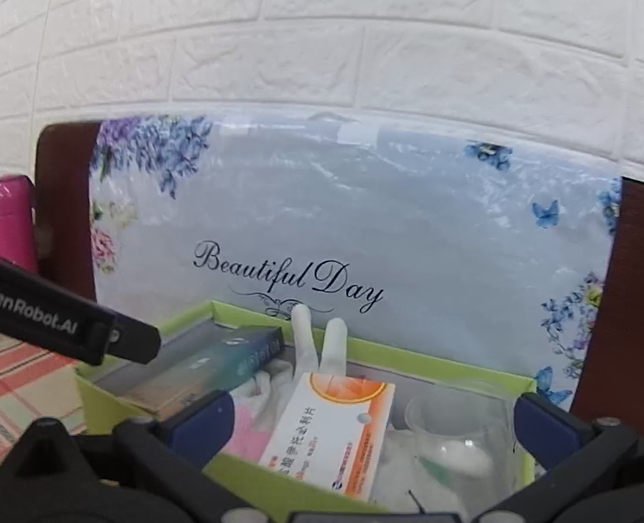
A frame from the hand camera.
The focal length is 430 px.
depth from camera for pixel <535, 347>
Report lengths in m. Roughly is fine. 0.27
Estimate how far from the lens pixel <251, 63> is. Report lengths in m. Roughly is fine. 0.35
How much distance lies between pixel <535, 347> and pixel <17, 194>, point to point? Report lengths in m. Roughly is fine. 0.57
